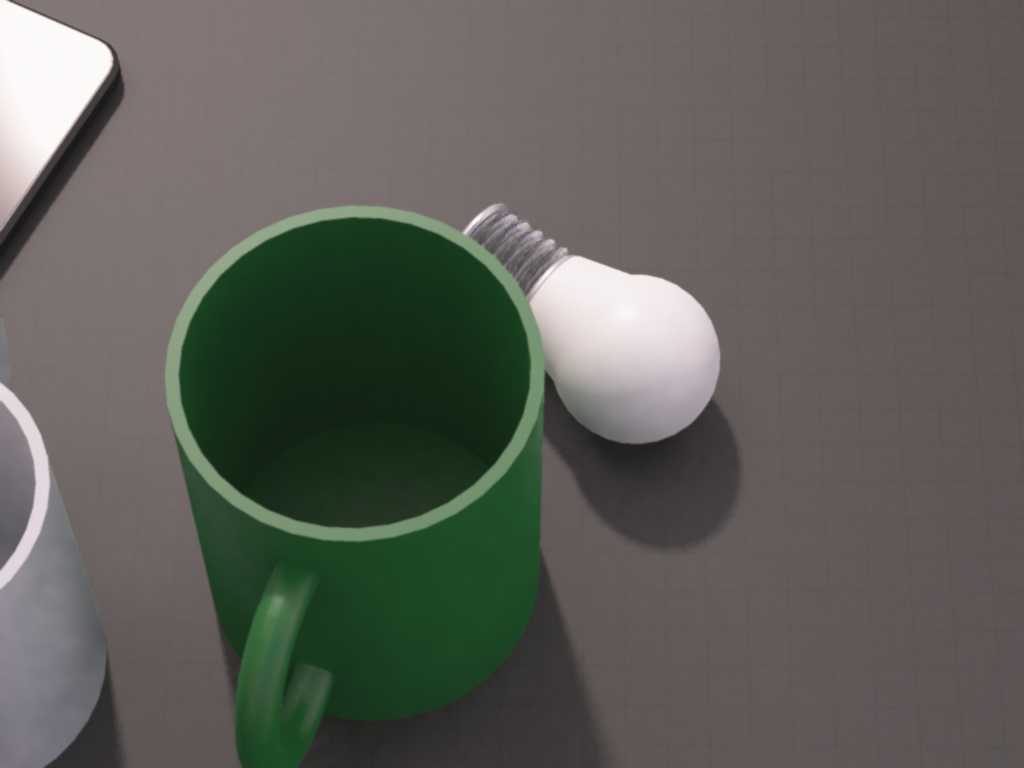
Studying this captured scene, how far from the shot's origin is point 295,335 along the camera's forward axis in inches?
26.52

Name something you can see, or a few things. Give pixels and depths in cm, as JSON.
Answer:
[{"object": "bulb", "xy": [608, 334], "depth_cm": 69.4}]

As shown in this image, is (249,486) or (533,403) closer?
(533,403)

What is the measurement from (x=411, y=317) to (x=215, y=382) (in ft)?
0.164

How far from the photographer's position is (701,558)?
71.1 centimetres

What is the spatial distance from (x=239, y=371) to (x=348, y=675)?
0.251ft

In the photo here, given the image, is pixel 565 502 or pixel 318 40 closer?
pixel 565 502

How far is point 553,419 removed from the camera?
72.9 centimetres

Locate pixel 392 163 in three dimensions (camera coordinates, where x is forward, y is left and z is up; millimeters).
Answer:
(765, 33, 60)

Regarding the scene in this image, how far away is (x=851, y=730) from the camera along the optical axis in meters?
0.689

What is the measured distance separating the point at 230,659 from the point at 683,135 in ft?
0.634

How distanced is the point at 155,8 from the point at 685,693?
9.84 inches

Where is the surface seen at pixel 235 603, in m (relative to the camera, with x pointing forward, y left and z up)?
(0.659, 0.065, -0.051)

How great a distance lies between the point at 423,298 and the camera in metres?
0.661

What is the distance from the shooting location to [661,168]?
0.765 meters

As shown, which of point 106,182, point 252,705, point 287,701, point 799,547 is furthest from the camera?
point 106,182

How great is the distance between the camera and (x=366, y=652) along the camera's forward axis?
2.137ft

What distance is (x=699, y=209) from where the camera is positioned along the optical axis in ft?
2.489
